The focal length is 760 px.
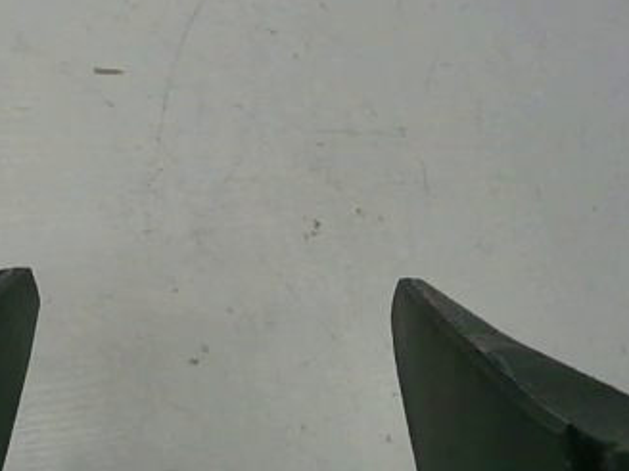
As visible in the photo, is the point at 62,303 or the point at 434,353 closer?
the point at 434,353

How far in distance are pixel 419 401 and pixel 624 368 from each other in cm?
27.5

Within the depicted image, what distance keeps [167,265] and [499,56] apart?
24.1 centimetres

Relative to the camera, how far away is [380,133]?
368 millimetres

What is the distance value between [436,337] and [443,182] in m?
0.259

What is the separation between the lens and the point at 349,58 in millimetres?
381

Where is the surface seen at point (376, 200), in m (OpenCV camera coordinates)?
(0.028, -0.016, 0.350)

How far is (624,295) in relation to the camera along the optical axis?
0.392 meters

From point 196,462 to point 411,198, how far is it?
16.1 centimetres

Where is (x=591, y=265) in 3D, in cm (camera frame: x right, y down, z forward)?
(13.7, 1.4, 39.1)

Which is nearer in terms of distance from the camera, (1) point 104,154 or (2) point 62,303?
(2) point 62,303

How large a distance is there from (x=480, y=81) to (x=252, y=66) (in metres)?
0.134

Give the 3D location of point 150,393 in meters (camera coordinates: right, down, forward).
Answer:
(-0.059, 0.057, 0.268)

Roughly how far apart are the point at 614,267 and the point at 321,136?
16.6 centimetres

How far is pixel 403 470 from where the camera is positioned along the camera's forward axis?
29.9cm

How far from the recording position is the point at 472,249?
0.362 m

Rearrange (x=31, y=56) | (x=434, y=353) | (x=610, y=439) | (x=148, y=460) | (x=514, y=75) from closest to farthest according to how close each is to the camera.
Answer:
(x=610, y=439)
(x=434, y=353)
(x=148, y=460)
(x=31, y=56)
(x=514, y=75)

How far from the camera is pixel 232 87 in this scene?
342 mm

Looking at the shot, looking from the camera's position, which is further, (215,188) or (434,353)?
(215,188)

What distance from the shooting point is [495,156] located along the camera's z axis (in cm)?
39.6

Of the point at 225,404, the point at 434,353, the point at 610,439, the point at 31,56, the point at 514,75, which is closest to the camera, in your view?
the point at 610,439

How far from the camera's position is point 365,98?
37.4 cm

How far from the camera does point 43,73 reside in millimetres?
303
